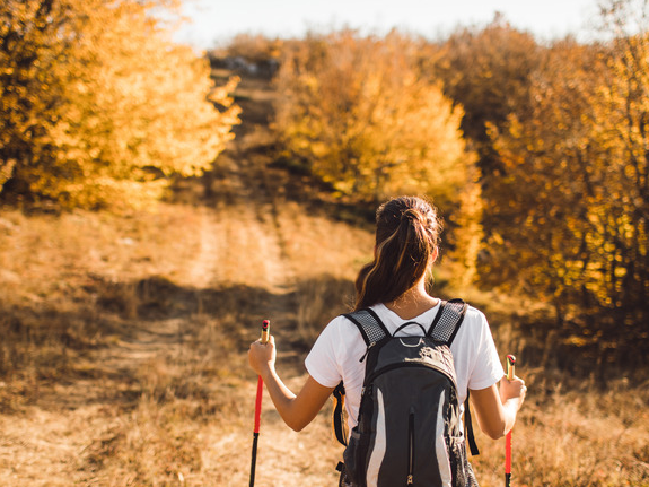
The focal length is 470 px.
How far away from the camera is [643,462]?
461 centimetres

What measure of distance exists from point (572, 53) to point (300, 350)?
33.3 feet

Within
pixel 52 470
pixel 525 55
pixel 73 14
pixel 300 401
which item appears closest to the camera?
pixel 300 401

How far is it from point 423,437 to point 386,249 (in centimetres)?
67

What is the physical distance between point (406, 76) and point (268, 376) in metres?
20.8

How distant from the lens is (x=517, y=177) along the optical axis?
12441 millimetres

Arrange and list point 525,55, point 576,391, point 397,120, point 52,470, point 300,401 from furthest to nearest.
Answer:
1. point 525,55
2. point 397,120
3. point 576,391
4. point 52,470
5. point 300,401

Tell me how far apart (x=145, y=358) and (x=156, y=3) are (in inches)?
375

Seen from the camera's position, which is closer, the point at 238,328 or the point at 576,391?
the point at 576,391

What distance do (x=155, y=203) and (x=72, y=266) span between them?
5.44 meters

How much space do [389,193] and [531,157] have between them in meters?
10.5

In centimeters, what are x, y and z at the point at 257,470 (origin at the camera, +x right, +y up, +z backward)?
(-64, -219, -454)

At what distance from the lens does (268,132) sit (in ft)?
106

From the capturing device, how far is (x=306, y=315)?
897cm

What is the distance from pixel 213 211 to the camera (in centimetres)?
1898

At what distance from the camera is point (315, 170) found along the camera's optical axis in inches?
925

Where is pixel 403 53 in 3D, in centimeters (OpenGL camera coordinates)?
(381, 919, -2306)

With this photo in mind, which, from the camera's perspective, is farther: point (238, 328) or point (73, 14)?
point (73, 14)

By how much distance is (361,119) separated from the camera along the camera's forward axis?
68.7 feet

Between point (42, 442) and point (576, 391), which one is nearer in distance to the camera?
point (42, 442)

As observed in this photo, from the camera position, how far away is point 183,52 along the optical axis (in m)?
13.3

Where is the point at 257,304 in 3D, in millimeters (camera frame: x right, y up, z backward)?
(-1439, -1311, -10121)

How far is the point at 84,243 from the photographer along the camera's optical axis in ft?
36.8
